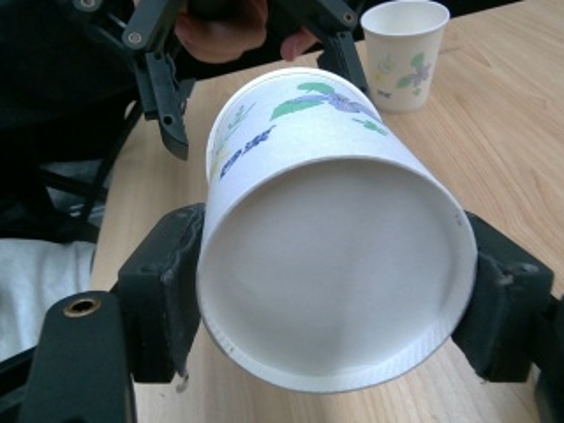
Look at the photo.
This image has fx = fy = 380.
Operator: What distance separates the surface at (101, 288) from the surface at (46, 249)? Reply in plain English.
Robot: Straight-line distance, the surface at (101, 288) to the surface at (46, 249): 10 cm.
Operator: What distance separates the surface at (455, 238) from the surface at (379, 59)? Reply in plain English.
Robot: Straight-line distance, the surface at (455, 238) to the surface at (379, 59): 30 cm.
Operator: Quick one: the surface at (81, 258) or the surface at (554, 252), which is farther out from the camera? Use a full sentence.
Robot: When the surface at (554, 252) and the surface at (81, 258) are compared by camera distance, the farther is the surface at (81, 258).
